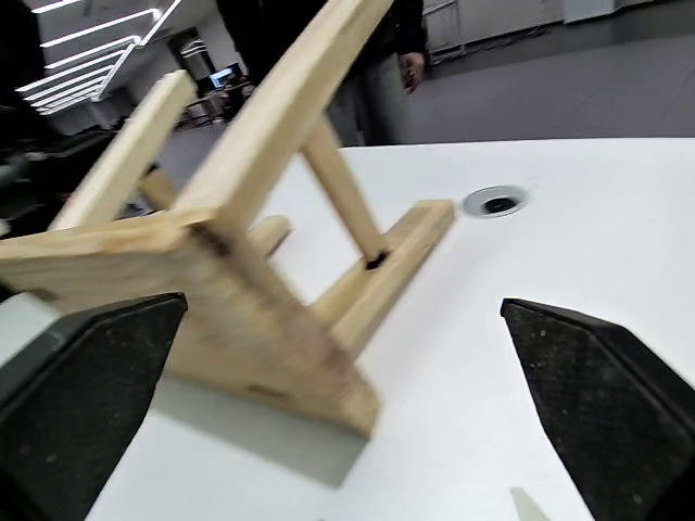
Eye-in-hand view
<question>Estimate the distance from the camera to the spot at [141, 365]. Use m. Round it. Answer in JSON.</question>
<answer>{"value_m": 0.08}</answer>
<question>depth from camera for the spot at [357, 46]
Use m. Round it. Answer in JSON.</question>
<answer>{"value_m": 0.19}</answer>
<question>Distance from camera: which is greater, the spot at [429, 390] or the spot at [575, 365]? Answer in JSON.</question>
<answer>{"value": "spot at [429, 390]"}</answer>
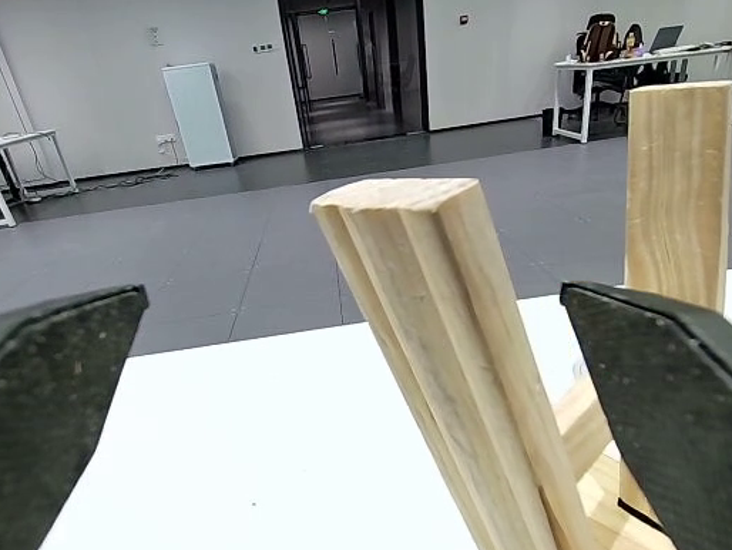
<question>Estimate the distance from the camera to the spot at [103, 311]. Use m. Round it. Answer in JSON.</question>
<answer>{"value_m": 0.08}</answer>
<question>depth from camera for the spot at [304, 486]
Use m. Round it. Answer in JSON.</question>
<answer>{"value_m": 0.31}</answer>
<question>Distance from camera: which is greater, the spot at [514, 382] or the spot at [50, 307]? Answer in JSON.</question>
<answer>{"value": "spot at [514, 382]"}</answer>
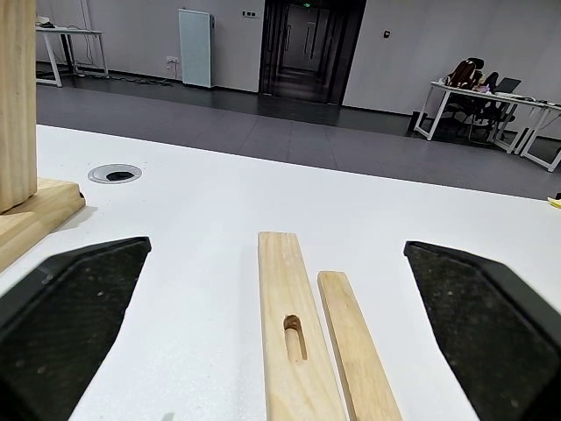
<question>Estimate the distance from the camera to the spot at [368, 335]. Use m. Round it. Answer in JSON.</question>
<answer>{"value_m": 0.17}</answer>
<question>depth from camera for the slotted leg seen at [287, 342]
Use m. Round it. Answer in JSON.</question>
<answer>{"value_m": 0.16}</answer>
<question>Distance from camera: which is greater, the short crossbar seen at [354, 347] or the spot at [30, 122]? Answer in JSON.</question>
<answer>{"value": "spot at [30, 122]"}</answer>
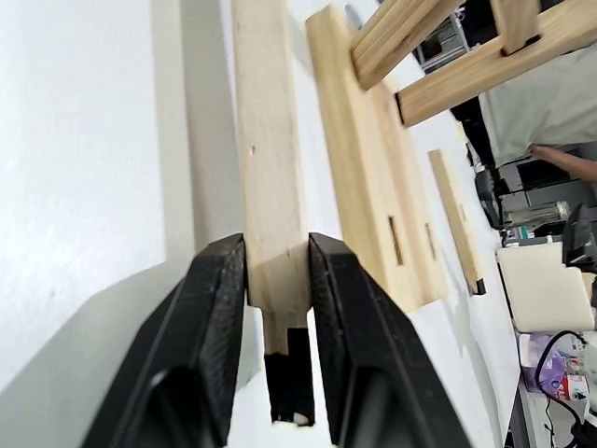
<question>Estimate the distance from the camera to the leg seen at [266, 140]. Use m. Round it. Answer in JSON.</question>
<answer>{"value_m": 0.09}</answer>
<question>depth from camera for the spot at [326, 259]
Use m. Round it. Answer in JSON.</question>
<answer>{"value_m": 0.07}</answer>
<question>Distance from camera: which is greater, the spot at [386, 242] or the spot at [19, 176]? Answer in JSON.</question>
<answer>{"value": "spot at [386, 242]"}</answer>
